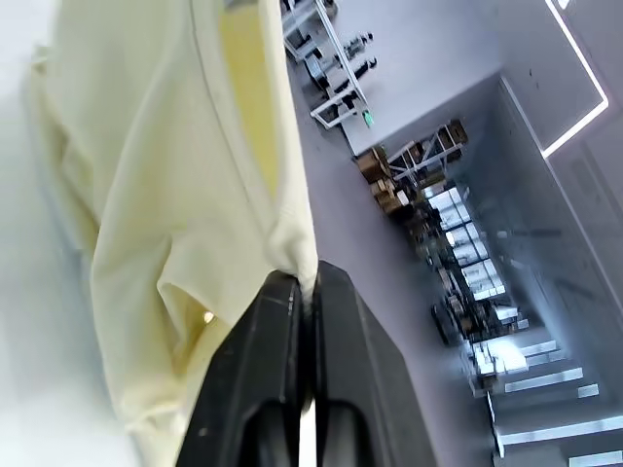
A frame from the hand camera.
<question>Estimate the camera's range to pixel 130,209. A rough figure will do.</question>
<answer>~14 centimetres</answer>
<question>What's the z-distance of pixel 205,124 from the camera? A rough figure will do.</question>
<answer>~9 centimetres</answer>
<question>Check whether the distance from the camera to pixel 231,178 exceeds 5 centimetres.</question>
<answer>yes</answer>
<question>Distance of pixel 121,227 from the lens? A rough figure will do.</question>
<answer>~15 centimetres</answer>
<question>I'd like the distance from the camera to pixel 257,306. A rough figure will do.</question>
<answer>~7 centimetres</answer>
